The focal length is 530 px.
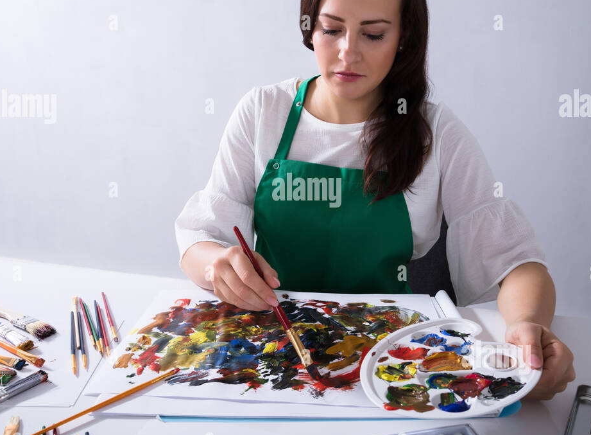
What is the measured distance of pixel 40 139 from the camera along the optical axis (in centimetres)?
268

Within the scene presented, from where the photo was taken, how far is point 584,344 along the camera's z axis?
0.76 metres

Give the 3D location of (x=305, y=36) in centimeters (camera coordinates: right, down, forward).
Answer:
(2, -38, 113)

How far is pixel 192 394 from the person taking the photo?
61cm

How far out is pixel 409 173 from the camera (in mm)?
1055

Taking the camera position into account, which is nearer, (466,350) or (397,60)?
(466,350)

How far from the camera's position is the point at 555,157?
6.77ft

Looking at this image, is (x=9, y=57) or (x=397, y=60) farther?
(x=9, y=57)

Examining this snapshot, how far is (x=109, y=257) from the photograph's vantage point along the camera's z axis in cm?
275

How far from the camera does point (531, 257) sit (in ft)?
2.99

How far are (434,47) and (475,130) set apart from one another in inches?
14.4

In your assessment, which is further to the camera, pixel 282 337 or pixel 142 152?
pixel 142 152

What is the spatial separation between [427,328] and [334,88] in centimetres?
54

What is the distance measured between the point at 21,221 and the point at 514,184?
2416 millimetres

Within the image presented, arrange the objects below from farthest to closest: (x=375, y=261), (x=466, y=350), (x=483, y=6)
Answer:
1. (x=483, y=6)
2. (x=375, y=261)
3. (x=466, y=350)

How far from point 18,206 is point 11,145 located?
314mm

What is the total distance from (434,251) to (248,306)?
478 mm

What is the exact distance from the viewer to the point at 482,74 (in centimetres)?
207

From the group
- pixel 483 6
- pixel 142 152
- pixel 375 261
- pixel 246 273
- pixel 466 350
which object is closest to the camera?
pixel 466 350

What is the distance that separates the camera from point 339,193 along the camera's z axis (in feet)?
3.47

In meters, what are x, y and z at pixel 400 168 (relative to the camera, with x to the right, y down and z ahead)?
(0.21, -0.10, 1.05)

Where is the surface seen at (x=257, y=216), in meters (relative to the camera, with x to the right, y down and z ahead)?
(-0.08, 0.00, 1.14)

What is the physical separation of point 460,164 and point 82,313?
0.75 m
